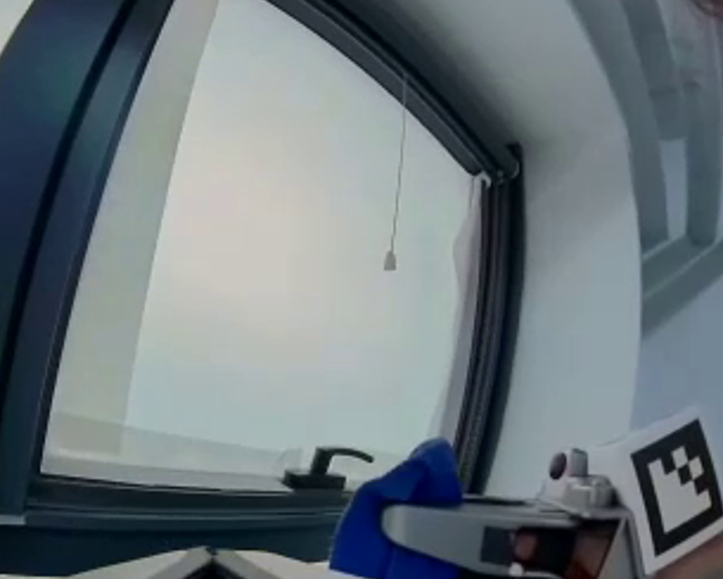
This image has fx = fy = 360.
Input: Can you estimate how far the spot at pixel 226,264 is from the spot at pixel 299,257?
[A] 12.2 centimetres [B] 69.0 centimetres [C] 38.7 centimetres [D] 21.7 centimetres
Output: A
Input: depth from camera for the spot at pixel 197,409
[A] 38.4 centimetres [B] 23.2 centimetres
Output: A
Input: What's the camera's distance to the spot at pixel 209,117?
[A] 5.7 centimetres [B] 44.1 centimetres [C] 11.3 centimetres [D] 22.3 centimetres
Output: B
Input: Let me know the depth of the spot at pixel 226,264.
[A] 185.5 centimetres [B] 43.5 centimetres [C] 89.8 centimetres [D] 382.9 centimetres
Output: B
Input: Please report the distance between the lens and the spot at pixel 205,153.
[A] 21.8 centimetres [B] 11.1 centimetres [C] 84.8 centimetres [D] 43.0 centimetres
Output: D
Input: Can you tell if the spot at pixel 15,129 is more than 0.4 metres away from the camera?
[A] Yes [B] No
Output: B
